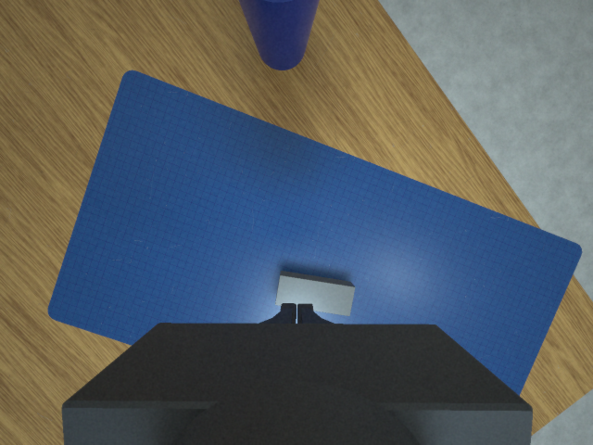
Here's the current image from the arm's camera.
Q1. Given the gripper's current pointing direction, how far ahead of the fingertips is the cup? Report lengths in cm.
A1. 6.3 cm

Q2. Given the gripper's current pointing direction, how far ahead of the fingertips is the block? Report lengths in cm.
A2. 11.8 cm

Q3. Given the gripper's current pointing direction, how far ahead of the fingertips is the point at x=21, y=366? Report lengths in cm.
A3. 12.6 cm

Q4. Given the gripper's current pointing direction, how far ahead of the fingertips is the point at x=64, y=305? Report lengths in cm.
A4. 12.8 cm

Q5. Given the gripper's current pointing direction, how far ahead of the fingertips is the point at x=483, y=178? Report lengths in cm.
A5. 14.8 cm

